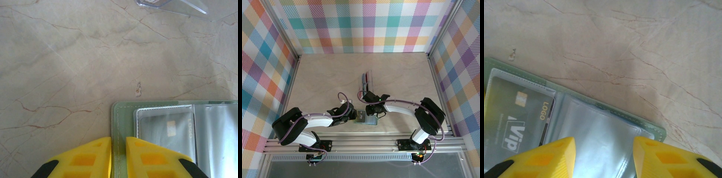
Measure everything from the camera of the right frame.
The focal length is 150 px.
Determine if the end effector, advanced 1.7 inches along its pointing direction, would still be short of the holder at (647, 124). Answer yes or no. No.
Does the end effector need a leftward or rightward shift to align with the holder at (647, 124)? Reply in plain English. Right for the holder at (647, 124).
